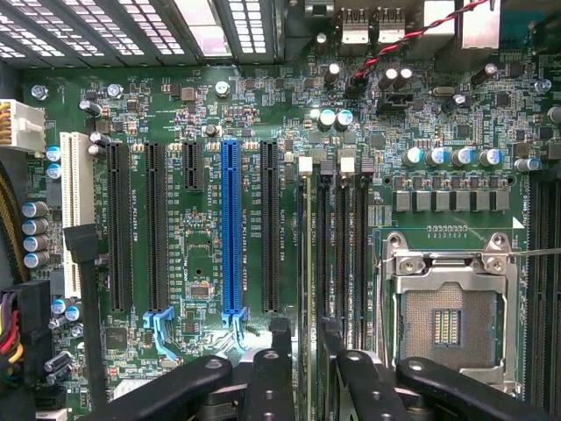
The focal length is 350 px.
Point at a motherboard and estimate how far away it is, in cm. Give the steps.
Pixel: (252, 195)
Edges: (44, 233), (528, 233)
Apparent size = 528 - 44 = 484 px
Real size ≈ 26.6 cm
Depth = focal length · real size / apparent size = 350 · 26.6 / 484 = 19.2 cm
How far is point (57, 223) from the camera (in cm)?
19.1
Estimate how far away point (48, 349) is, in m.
0.189
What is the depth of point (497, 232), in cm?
18.6
